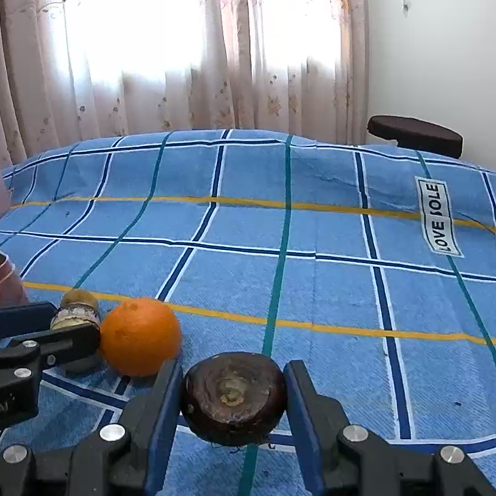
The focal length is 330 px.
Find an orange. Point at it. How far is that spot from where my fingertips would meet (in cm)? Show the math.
Where the fingertips would meet: at (232, 375), depth ≈ 12.9 cm
Orange: at (140, 334), depth ≈ 16.5 cm
Forward = object depth - fingertip depth = 16.5 - 12.9 = 3.6 cm
Right of the fingertips ≈ -4.7 cm
Down from the fingertips ≈ -1.0 cm
Total distance = √(forward² + right² + down²) = √(3.6² + (-4.7)² + (-1.0)²) = 6.0 cm
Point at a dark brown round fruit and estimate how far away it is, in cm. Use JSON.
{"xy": [233, 395], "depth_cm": 10.7}
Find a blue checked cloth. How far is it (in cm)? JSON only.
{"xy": [282, 246], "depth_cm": 27.7}
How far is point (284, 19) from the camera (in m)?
1.304
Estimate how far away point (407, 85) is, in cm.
178.4
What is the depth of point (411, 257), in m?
0.255
